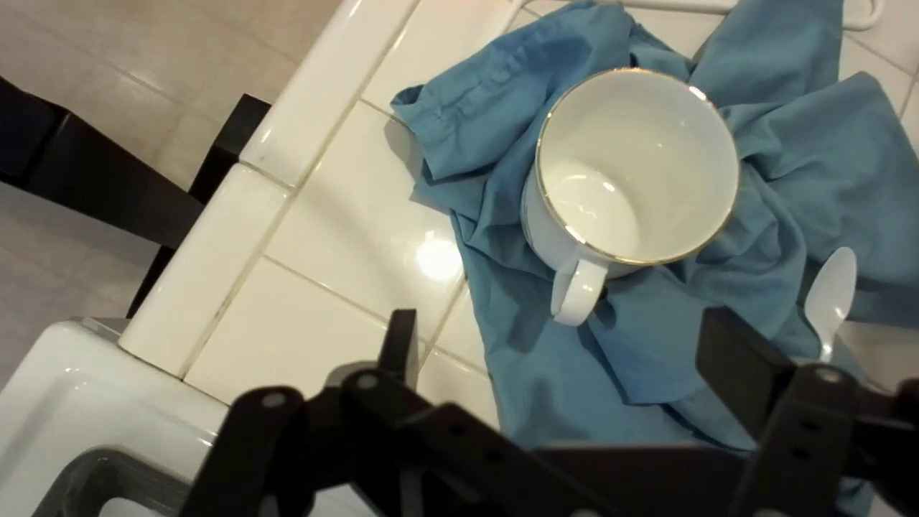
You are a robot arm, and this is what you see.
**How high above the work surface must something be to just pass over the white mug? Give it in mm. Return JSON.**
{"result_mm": 102}

